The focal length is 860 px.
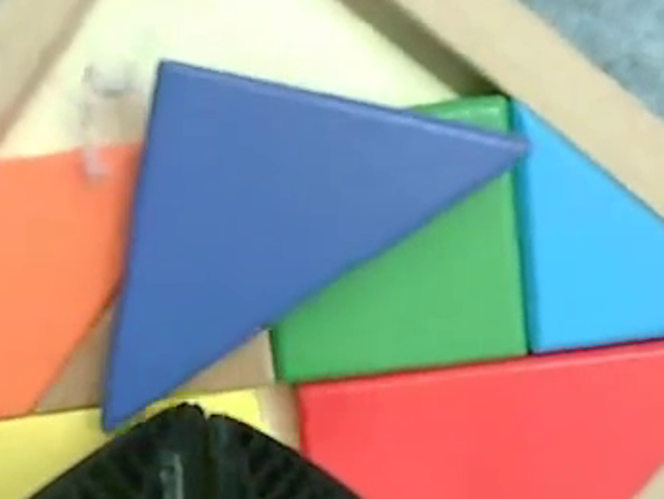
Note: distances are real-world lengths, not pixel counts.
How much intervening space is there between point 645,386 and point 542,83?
4.4 cm

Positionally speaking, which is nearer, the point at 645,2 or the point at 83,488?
the point at 83,488

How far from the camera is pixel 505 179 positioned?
117mm

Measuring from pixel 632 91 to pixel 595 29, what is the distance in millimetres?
10

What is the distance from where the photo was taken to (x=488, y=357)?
0.120 metres

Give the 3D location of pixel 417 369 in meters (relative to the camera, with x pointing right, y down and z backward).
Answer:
(0.012, 0.017, -0.121)

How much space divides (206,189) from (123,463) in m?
0.036

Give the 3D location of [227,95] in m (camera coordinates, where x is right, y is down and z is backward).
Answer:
(-0.013, -0.019, -0.106)

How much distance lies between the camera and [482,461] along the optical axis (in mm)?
124

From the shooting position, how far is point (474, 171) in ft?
0.361

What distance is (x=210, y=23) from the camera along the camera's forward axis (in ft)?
0.384

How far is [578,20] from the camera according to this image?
0.124 metres

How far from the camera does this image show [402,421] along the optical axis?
0.121m

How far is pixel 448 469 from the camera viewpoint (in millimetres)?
124

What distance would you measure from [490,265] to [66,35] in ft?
0.210

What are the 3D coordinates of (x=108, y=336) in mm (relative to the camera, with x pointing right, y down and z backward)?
(-31, 12, -117)

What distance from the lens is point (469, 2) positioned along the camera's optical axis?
113 mm

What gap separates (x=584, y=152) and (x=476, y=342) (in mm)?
29

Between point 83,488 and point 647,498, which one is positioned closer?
point 83,488

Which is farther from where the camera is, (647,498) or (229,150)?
(647,498)
